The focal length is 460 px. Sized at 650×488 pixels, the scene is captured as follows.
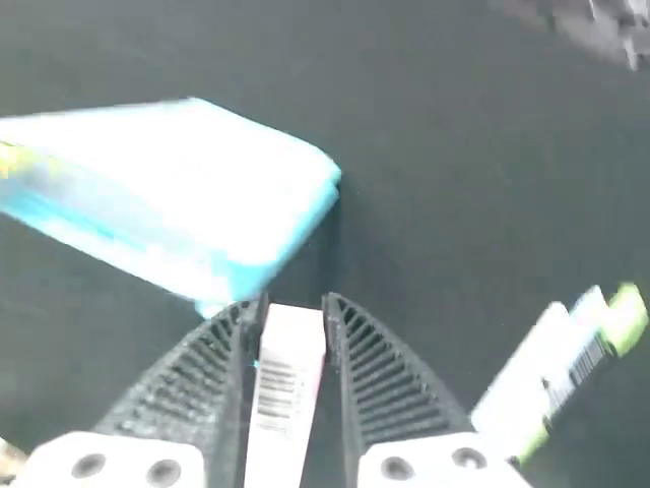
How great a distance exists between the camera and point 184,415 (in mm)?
87

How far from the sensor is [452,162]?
36.3 centimetres

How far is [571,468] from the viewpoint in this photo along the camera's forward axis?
0.279 m

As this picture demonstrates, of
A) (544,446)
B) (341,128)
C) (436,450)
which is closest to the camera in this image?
(436,450)

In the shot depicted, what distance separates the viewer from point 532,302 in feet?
1.047

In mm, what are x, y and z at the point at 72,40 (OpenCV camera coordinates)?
(-220, -178, 411)

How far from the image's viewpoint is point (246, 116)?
14.94 inches

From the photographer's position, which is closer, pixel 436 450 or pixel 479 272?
pixel 436 450

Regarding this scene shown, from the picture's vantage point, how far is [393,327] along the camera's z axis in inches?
12.30

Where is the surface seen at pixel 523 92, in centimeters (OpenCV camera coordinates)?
(17.2, -12.5, 38.9)

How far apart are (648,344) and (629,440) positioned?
2.60 inches

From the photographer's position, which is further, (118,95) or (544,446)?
(118,95)

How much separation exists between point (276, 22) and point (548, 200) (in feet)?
0.916

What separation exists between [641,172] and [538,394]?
0.199 meters

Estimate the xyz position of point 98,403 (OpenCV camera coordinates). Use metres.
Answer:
(-0.140, 0.103, 0.293)

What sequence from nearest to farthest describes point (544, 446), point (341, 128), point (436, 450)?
point (436, 450), point (544, 446), point (341, 128)

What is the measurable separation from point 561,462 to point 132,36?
0.466m

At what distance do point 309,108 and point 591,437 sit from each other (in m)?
0.308

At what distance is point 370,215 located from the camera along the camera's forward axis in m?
0.345

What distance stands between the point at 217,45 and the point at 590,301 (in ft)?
1.187

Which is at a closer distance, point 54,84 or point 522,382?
point 522,382

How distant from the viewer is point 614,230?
1.117ft

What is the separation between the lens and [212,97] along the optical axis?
0.387m
